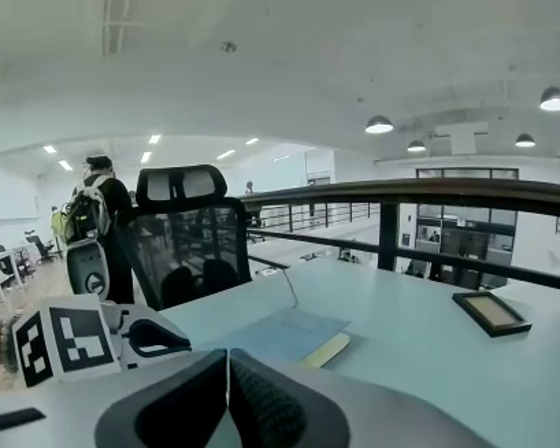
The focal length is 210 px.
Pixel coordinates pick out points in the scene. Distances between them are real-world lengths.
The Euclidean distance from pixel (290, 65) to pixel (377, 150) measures three hundred fifty-three centimetres.
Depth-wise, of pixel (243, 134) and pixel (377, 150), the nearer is pixel (243, 134).
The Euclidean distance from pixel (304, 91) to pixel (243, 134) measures one hundred thirty-three centimetres.
